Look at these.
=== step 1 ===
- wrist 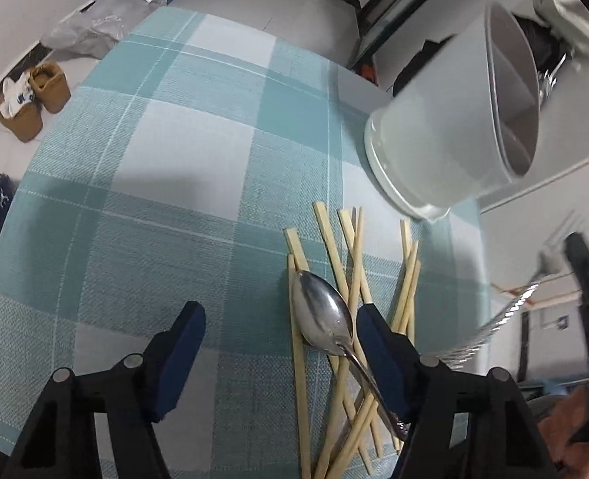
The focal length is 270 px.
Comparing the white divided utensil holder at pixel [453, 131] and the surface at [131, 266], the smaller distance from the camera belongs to the surface at [131, 266].
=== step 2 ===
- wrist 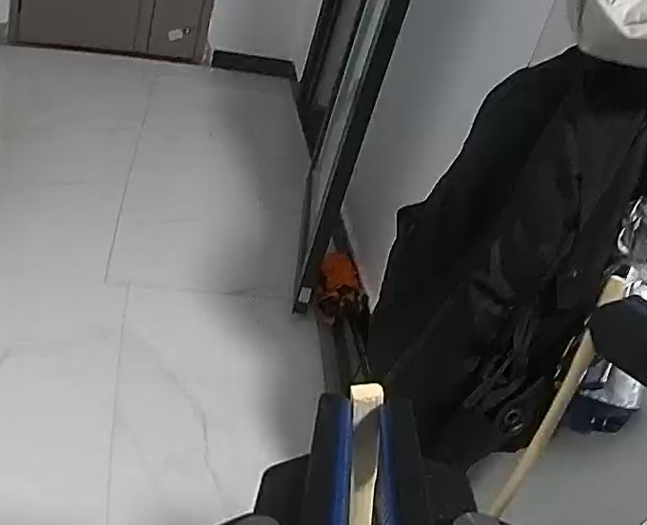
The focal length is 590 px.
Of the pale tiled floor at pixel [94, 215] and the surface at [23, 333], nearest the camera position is the surface at [23, 333].
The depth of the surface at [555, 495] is 58.0 cm.
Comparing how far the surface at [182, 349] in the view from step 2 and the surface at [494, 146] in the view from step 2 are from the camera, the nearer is the surface at [494, 146] in the view from step 2.
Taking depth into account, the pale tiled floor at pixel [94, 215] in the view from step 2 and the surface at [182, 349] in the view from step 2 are 47.4 cm apart.
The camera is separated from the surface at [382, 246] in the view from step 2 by 118.4 cm.
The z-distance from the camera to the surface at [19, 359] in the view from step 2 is 93.2 cm.
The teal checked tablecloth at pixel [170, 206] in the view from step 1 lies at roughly 13.1 cm from the camera.
